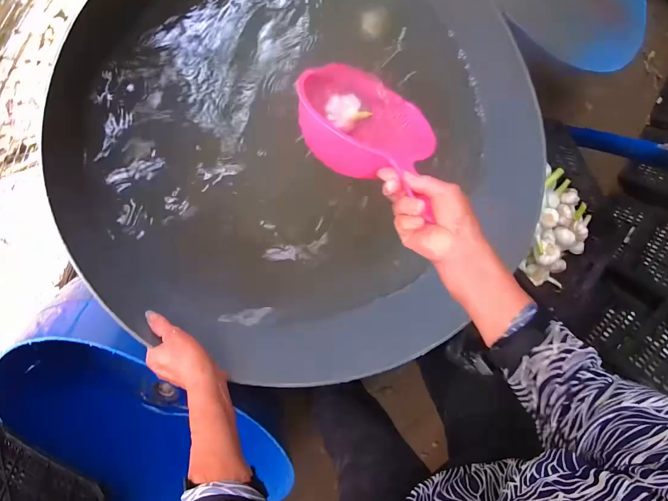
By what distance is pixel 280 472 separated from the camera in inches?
21.45

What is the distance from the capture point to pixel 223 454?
0.30m

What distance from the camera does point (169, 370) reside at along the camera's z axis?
0.37 meters

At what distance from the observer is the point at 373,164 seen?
17.64 inches

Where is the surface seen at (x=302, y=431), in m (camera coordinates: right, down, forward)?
(-0.117, 0.670, 1.253)

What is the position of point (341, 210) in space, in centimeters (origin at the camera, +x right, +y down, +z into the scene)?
(1.1, -6.0, 54.6)

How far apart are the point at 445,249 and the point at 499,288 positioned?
67mm

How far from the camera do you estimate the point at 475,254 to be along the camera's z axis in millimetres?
344

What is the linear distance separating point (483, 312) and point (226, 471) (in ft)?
0.95

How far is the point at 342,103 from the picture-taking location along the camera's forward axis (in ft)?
1.60

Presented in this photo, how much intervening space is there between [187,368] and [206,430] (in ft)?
0.24

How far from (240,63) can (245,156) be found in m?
0.13

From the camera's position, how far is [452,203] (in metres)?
0.36

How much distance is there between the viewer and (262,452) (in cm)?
52.4

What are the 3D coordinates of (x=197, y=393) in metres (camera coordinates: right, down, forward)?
(-0.142, 0.149, 0.345)

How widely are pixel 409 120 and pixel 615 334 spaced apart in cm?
91.0

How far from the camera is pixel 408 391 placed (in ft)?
3.74

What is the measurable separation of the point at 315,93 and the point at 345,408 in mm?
484
